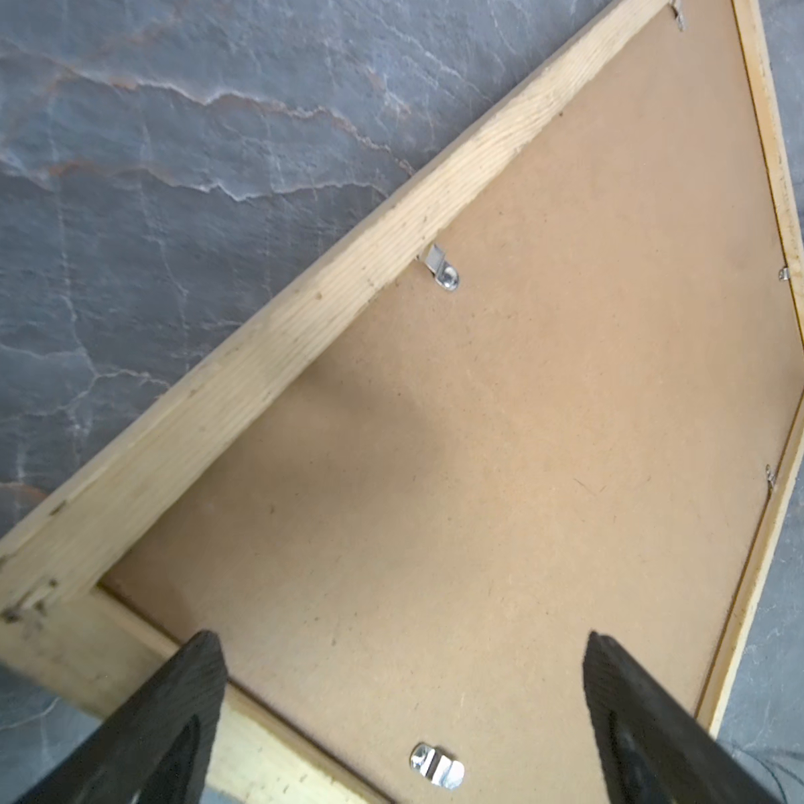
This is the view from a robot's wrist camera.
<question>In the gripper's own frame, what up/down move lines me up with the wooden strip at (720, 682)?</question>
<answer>The gripper should go 0.188 meters down.</answer>
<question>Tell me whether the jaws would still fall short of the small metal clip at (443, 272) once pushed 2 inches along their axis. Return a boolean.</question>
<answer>true</answer>
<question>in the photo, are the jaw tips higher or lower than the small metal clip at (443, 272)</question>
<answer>The jaw tips are lower in the photo.</answer>
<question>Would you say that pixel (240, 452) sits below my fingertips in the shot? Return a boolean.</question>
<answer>False.</answer>
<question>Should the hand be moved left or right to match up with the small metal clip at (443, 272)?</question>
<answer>Looks like right.</answer>
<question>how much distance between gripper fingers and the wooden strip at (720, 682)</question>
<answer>0.299 meters from the fingertips.</answer>
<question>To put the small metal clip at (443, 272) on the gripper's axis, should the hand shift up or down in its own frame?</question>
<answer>The gripper should go up.</answer>
